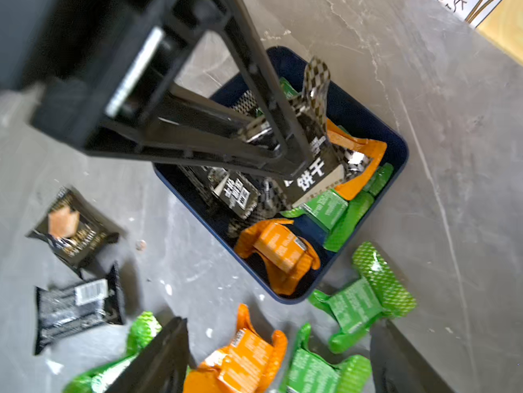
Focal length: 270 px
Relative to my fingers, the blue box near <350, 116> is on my right.
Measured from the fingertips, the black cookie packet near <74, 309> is 9.2 inches away.
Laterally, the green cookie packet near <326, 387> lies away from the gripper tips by 1.8 inches right.
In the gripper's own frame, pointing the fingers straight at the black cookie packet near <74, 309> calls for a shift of 7.0 inches left and 4.6 inches down.
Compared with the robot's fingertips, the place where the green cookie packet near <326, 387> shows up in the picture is lower.
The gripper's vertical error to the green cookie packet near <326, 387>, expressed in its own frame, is 6.5 inches down.
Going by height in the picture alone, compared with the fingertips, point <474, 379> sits lower.
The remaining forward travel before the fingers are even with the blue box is 9.1 inches.
